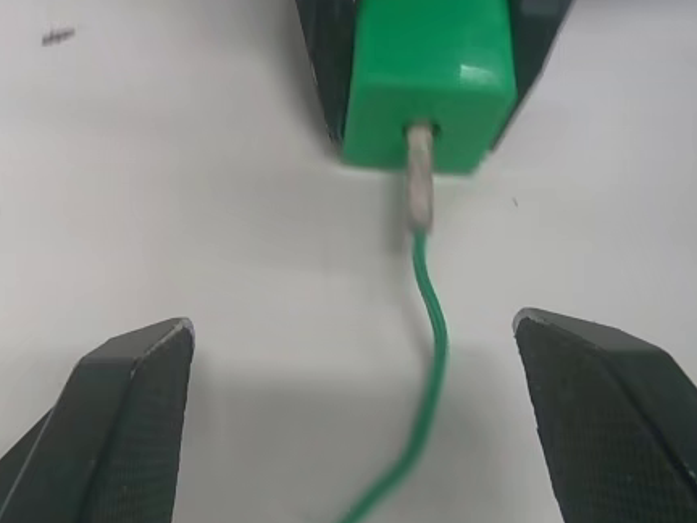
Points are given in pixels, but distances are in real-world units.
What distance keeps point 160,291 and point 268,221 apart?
0.026 m

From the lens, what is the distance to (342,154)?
0.425ft

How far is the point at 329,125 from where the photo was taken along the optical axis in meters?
0.125

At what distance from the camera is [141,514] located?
6.8 cm

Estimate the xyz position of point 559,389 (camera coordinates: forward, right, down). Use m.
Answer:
(0.087, 0.028, 0.017)

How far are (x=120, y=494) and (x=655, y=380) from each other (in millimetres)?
59

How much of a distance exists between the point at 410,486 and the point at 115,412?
65 millimetres

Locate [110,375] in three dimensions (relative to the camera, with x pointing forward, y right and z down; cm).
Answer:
(7.0, -2.7, 1.3)

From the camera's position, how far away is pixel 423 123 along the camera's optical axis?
0.392 ft

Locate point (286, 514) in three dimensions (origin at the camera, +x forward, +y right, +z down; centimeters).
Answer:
(11.1, -1.1, 4.5)

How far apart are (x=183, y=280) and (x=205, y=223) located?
13 mm

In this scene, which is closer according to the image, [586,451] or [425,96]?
[586,451]

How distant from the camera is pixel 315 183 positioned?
136 millimetres

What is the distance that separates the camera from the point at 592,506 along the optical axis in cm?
7.7

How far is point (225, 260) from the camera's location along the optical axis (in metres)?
0.128

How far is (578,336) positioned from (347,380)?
49 millimetres

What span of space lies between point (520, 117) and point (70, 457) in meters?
0.118

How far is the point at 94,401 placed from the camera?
66 mm

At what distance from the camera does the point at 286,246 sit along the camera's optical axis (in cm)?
13.1

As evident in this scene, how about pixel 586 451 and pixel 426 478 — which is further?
pixel 426 478
